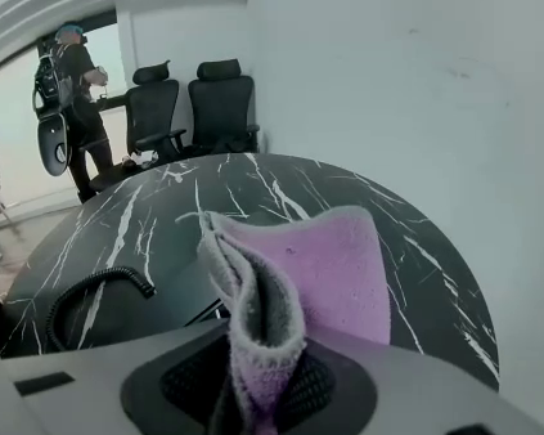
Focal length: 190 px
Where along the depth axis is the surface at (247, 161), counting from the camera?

0.513m.

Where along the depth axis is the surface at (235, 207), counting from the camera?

0.339m.

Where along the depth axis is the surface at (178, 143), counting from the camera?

1.250m.

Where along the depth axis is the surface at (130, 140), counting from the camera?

1.220m.

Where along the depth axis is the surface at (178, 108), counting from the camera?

1.318m.

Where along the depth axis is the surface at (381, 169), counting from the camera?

0.444m.

